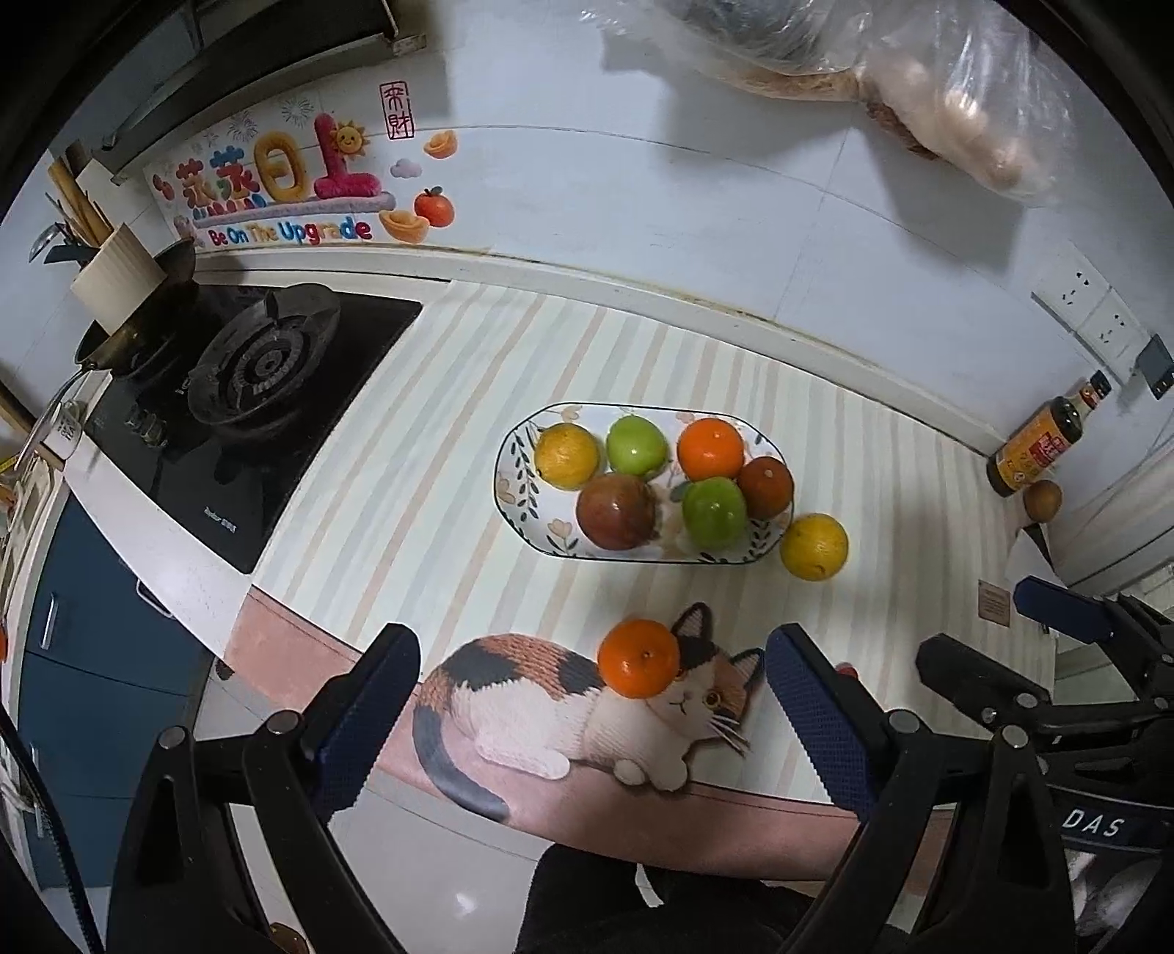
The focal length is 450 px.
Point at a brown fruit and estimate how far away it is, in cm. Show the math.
Position in the image: (617, 505)
Endpoints: (576, 511), (655, 511)
Apparent size = 655 - 576 = 79 px
Actual size ≈ 6.4 cm
Distance from the camera = focal length · actual size / apparent size = 450 · 6.4 / 79 = 36.5 cm
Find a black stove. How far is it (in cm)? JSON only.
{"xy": [218, 422], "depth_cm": 39.9}
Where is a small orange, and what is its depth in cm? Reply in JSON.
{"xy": [637, 657], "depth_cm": 31.4}
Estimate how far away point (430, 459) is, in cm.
43.6
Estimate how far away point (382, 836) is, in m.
0.84
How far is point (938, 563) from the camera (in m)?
0.40
